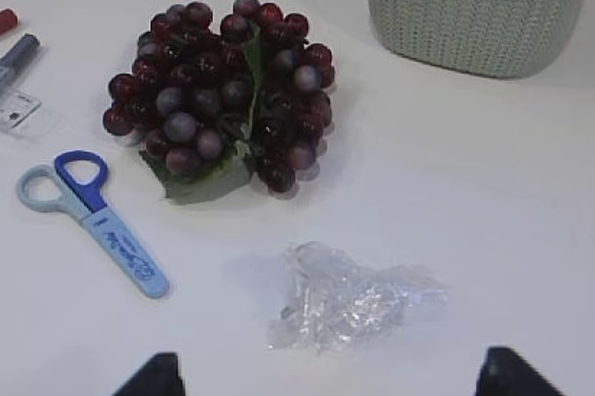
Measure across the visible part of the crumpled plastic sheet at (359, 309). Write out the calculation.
Actual size ≈ 7.1 cm
Endpoints: (285, 292), (412, 322)
Size in pixels = √((412 - 285)² + (322 - 292)²) = 130 px
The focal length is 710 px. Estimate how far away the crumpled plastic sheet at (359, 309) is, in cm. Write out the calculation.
Distance from the camera = focal length × actual size / size in pixels = 710 × 7.1 / 130 = 38.8 cm
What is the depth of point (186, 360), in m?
0.365
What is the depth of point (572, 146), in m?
0.470
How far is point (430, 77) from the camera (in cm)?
51.0
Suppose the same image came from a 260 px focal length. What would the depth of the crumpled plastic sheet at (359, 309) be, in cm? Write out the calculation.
Distance from the camera = focal length × actual size / size in pixels = 260 × 7.1 / 130 = 14.2 cm
